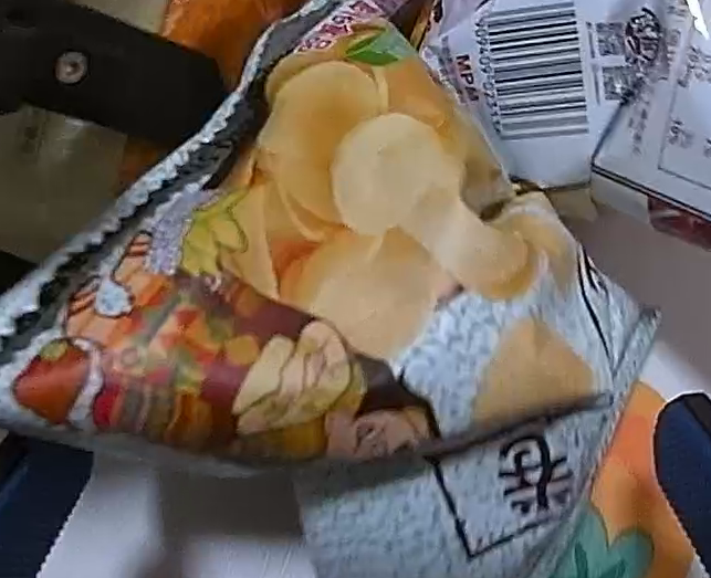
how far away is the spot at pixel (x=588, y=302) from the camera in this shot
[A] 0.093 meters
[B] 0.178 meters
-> A
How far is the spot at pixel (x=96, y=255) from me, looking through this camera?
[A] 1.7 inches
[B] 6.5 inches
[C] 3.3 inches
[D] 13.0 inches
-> C
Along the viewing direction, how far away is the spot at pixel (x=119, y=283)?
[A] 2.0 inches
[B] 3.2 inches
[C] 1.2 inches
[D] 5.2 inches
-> B
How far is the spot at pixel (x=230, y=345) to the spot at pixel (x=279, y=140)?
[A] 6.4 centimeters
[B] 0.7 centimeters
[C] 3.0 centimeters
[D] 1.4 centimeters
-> C
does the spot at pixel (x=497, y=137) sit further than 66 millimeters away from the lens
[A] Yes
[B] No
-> A
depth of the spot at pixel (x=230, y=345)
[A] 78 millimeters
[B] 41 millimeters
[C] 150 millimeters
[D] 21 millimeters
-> A
